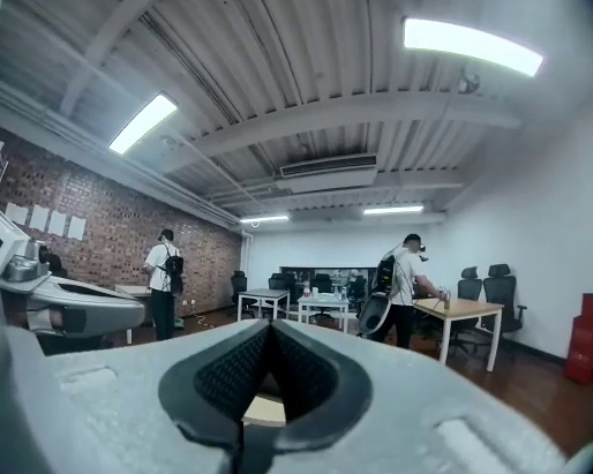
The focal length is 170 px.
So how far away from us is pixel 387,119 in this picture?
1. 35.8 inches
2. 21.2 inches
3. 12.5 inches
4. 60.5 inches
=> 4
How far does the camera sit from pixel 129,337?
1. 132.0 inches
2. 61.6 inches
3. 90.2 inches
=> 2
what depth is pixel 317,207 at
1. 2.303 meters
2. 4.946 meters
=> 2
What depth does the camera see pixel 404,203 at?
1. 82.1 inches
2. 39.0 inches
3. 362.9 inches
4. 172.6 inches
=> 4
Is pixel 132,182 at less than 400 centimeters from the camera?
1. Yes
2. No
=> 1
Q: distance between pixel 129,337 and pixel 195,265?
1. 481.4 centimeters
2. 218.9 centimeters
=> 2
